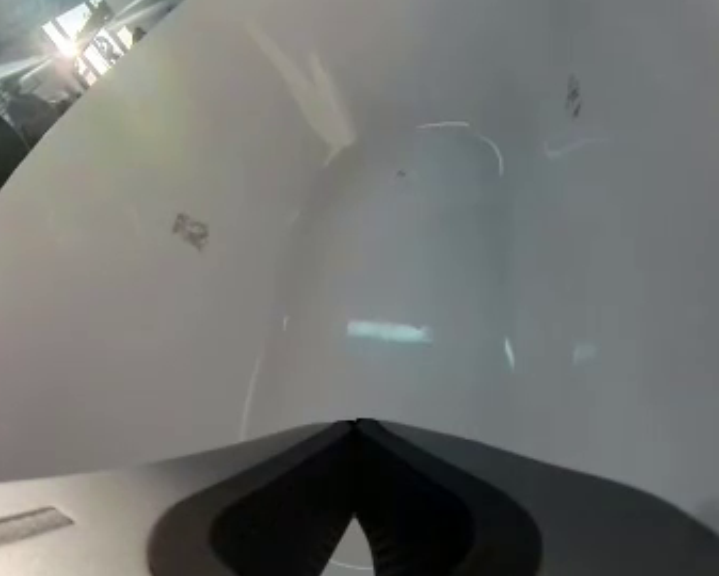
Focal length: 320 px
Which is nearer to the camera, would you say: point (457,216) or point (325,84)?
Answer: point (457,216)
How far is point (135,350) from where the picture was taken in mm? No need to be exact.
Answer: 362 mm
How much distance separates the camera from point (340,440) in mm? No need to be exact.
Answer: 93 mm
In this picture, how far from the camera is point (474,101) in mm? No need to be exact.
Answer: 535 mm
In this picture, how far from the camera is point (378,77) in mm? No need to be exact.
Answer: 590 mm
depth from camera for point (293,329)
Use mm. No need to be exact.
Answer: 507 mm
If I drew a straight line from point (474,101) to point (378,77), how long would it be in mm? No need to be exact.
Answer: 208 mm
